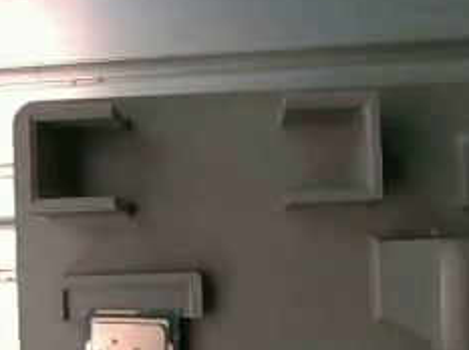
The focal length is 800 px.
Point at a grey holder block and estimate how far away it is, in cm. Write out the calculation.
Position in the image: (337, 151)
Edges: (329, 94), (334, 204)
Size in pixels = sqrt((334 - 329)^2 + (204 - 94)^2) = 110 px
Physical size ≈ 3.9 cm
Depth = focal length * physical size / size in pixels = 800 * 3.9 / 110 = 28.4 cm
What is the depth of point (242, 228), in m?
0.317
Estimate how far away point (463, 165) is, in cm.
30.9
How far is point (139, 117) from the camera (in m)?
0.320
